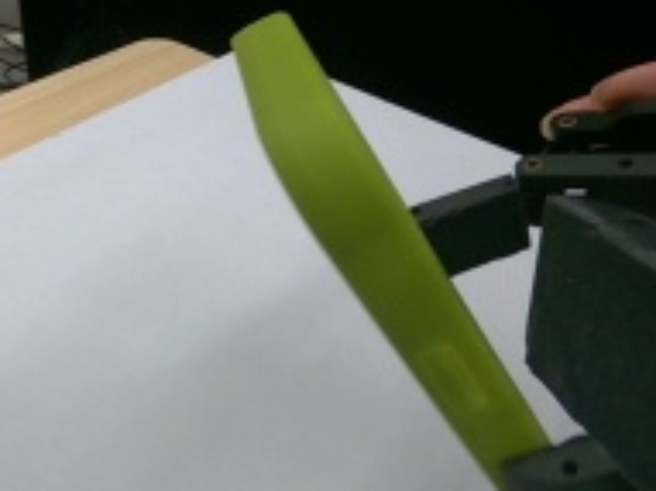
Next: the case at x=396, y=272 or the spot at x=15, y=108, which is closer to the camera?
Should be the case at x=396, y=272.
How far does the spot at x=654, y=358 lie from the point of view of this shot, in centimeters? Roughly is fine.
Roughly 9 cm from the viewpoint.
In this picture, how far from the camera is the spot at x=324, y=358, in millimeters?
I'd say 342 mm.
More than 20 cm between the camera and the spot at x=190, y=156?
yes
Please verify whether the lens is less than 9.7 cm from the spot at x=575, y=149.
no
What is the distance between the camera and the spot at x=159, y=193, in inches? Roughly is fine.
Roughly 16 in.
